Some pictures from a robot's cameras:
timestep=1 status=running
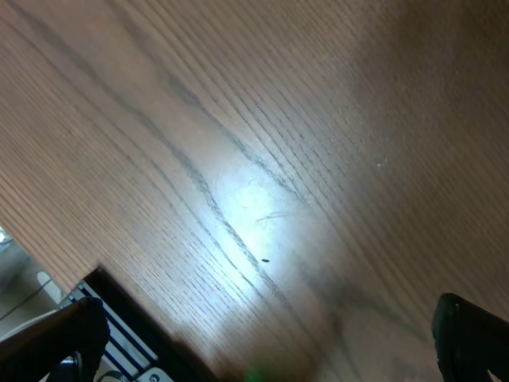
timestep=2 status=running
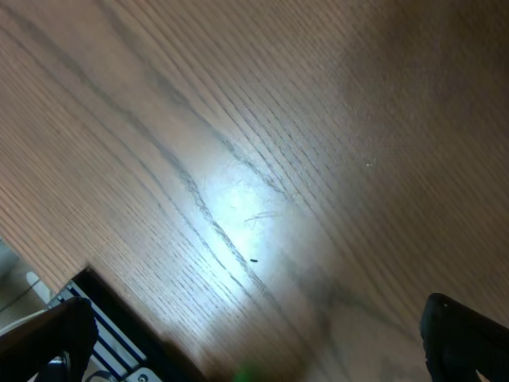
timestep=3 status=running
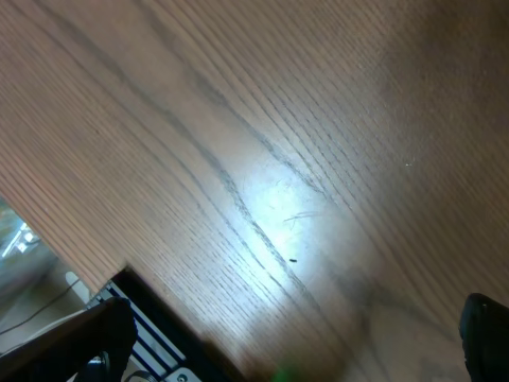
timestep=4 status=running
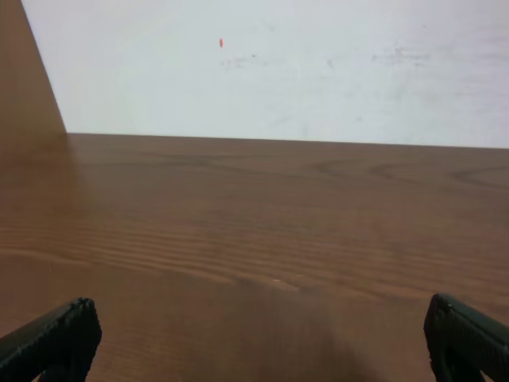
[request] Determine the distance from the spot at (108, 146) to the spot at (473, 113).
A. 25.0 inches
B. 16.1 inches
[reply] A
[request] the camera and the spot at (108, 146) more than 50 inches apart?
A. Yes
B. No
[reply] B
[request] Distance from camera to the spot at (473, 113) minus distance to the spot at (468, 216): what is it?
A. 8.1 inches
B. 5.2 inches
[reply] B
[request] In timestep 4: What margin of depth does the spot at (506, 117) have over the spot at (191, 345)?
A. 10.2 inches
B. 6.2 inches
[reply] A
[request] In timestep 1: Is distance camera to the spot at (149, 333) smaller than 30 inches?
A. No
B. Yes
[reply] B
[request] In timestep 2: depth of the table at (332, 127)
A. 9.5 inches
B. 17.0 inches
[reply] A
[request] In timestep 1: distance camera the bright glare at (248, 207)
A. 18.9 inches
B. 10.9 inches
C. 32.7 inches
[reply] B
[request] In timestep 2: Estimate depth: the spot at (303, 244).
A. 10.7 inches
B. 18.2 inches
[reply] A
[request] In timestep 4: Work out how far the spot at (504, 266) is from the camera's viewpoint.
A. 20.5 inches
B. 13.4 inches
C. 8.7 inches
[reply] B
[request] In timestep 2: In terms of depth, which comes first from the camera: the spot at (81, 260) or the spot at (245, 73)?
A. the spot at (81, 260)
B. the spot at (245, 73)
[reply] B
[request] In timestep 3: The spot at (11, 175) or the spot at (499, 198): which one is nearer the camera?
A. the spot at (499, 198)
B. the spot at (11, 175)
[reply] A
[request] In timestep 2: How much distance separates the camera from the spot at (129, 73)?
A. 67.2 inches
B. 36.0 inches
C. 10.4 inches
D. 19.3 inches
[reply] C
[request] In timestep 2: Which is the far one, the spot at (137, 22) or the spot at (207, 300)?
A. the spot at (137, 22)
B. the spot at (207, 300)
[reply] B
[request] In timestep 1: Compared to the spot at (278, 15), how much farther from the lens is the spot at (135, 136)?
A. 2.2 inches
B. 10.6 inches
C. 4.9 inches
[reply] A
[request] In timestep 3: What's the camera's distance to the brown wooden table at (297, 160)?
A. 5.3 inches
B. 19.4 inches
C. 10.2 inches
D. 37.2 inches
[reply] C
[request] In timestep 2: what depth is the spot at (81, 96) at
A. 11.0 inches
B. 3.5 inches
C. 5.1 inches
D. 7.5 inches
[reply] A
